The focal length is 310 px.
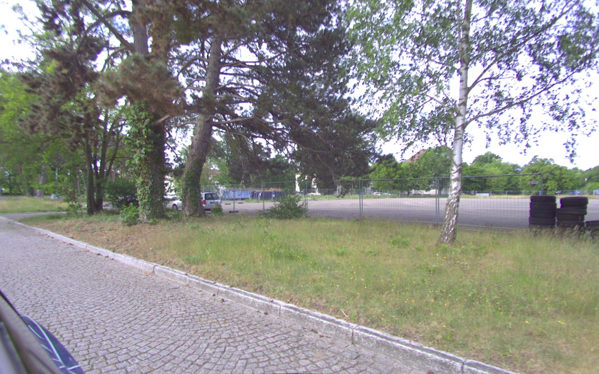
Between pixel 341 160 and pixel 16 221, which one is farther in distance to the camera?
pixel 16 221

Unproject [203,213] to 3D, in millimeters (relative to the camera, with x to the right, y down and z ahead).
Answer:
(-3949, 1177, 13486)

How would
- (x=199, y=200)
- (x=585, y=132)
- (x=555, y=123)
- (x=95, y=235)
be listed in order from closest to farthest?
1. (x=585, y=132)
2. (x=555, y=123)
3. (x=95, y=235)
4. (x=199, y=200)

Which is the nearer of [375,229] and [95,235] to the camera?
[375,229]

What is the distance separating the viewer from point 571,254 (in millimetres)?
5237

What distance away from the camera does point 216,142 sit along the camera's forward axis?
64.9ft

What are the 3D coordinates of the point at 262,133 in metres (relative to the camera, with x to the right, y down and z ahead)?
(-2.24, -3.52, 21.56)

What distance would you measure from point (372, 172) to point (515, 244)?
7.28 meters

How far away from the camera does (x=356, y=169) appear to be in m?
12.9

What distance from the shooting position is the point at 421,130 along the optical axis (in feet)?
28.7

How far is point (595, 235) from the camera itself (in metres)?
7.51

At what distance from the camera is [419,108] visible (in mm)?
7392

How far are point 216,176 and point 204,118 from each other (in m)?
39.9

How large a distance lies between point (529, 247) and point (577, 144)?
255cm

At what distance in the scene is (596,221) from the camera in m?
8.08

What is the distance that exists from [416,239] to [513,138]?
3.11 metres

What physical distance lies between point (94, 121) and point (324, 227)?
1110cm

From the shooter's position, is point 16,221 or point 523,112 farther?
point 16,221

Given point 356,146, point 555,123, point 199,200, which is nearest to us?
point 555,123

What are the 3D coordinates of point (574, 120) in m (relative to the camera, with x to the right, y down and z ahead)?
(6.39, -1.47, 7.11)

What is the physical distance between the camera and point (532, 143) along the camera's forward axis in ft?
22.7

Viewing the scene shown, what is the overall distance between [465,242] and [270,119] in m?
7.58

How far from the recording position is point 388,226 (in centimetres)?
1051
